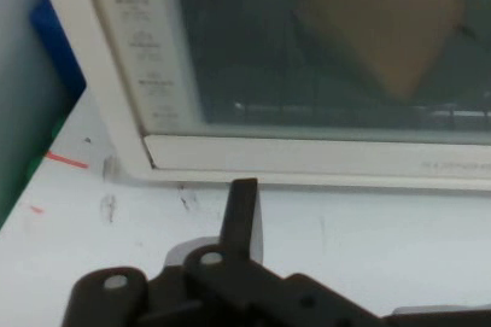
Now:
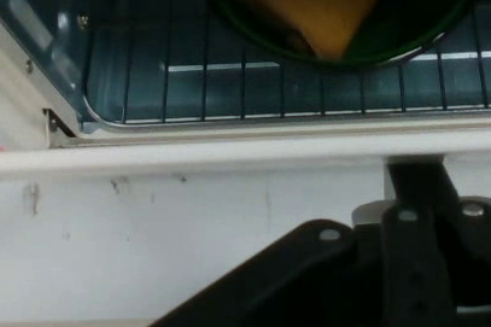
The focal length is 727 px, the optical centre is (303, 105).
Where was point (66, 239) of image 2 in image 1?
[139, 246]
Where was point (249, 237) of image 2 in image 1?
[305, 257]
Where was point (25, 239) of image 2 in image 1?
[101, 244]
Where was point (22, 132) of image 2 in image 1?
[127, 139]
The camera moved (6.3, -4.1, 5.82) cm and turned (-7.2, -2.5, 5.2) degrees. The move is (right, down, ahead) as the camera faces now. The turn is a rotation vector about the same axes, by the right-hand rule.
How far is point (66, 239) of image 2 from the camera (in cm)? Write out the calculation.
Same point in image 1: (139, 246)
Lens distortion: small
Corrected for the turn = (139, 246) rotated by (7.2, 2.5, -5.2) degrees = (184, 165)
Parallax in x = 184 − 66 = 118 px
Pixels from centre = 184 − 303 = -119 px
Depth = (focal length × move right − pixels from centre × move ahead) ÷ parallax = (727 × 6.3 − (-119) × 5.82) ÷ 118 = (4580.1 − (-692.58)) ÷ 118 = 5272.68 ÷ 118 = 44.7 cm
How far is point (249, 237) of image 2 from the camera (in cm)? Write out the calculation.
Same point in image 1: (305, 257)
Lens distortion: small
Corrected for the turn = (305, 257) rotated by (7.2, 2.5, -5.2) degrees = (346, 162)
Parallax in x = 346 − 249 = 97 px
Pixels from centre = 346 − 303 = 43 px
Depth = (focal length × move right − pixels from centre × move ahead) ÷ parallax = (727 × 6.3 − 43 × 5.82) ÷ 97 = (4580.1 − 250.26) ÷ 97 = 4329.84 ÷ 97 = 44.6 cm
